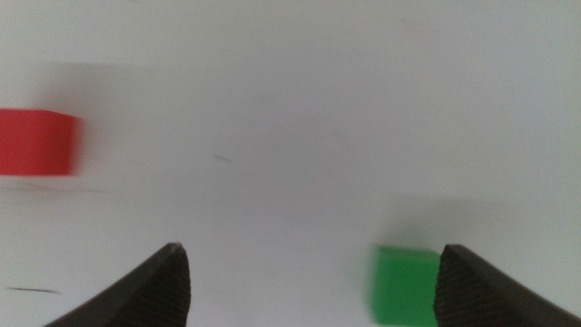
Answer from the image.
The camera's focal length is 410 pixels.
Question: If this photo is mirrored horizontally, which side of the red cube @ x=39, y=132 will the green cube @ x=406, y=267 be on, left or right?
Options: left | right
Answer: left

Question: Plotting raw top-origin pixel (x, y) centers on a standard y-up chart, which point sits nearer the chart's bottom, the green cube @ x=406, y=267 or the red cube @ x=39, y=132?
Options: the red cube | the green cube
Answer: the red cube

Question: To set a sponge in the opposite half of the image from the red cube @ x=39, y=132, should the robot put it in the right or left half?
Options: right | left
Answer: right

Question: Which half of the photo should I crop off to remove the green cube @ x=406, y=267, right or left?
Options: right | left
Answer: right

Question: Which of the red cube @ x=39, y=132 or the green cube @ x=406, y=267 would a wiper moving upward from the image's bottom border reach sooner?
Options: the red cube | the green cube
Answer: the green cube

